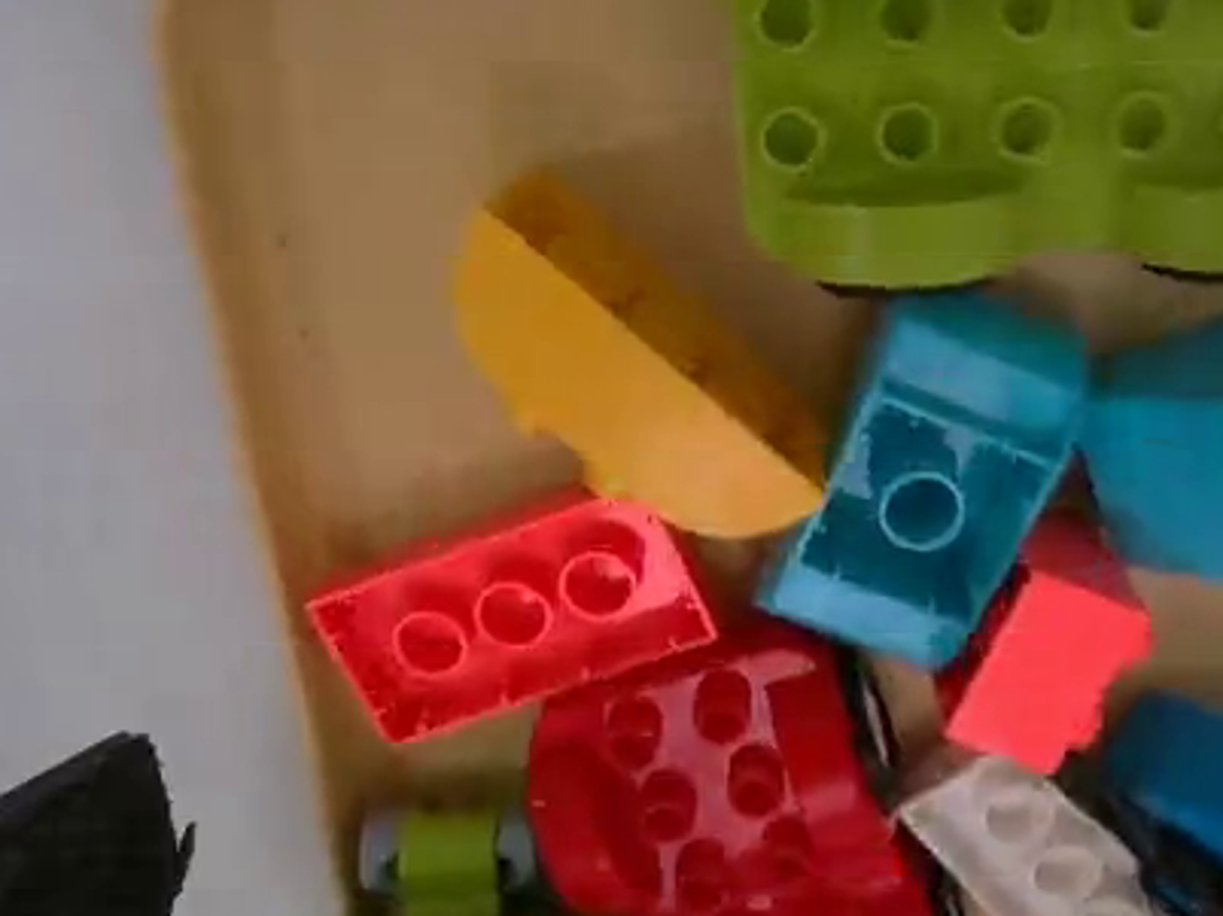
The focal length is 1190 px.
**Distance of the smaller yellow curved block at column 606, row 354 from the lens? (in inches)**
It's about 6.6 in away.

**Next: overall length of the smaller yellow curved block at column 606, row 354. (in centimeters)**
Somewhere around 6.2 cm.

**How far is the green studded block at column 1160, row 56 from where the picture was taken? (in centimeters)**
Maybe 16.2 cm.

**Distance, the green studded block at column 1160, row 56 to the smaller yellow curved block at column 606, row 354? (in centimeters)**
Around 8.7 cm.

